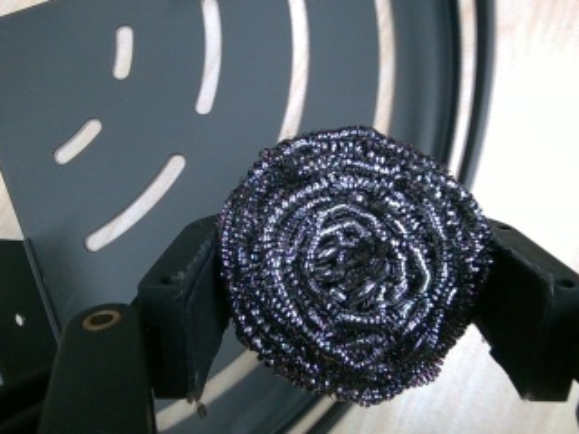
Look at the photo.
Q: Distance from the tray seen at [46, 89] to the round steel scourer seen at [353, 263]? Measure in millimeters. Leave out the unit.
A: 175
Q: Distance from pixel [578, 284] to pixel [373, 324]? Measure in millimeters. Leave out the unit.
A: 36
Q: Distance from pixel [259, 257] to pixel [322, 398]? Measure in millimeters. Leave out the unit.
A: 114
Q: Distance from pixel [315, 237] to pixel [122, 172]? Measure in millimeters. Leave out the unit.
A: 131
